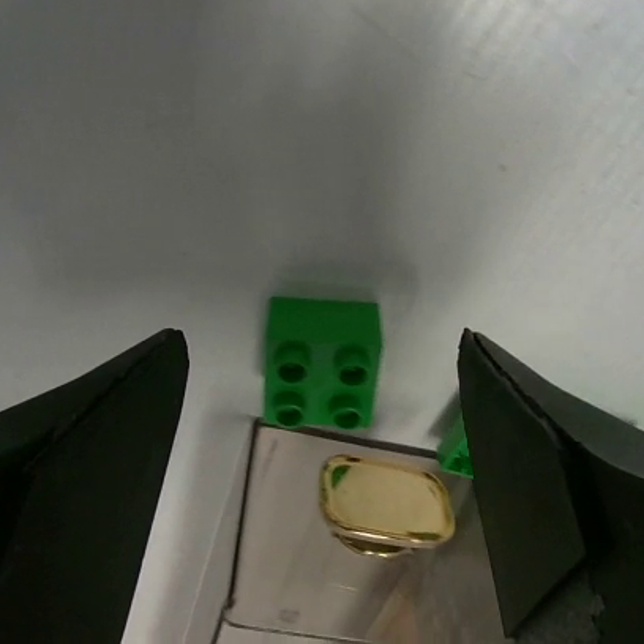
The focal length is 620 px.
Moving a pointer leftward across the image, is the green brick seen at (453, 453) reached after the small green block seen at (324, 343)?
no
Suppose the small green block seen at (324, 343) is dragged straight away from the green brick seen at (453, 453). Which way does it move in the camera's view, right or left?
left
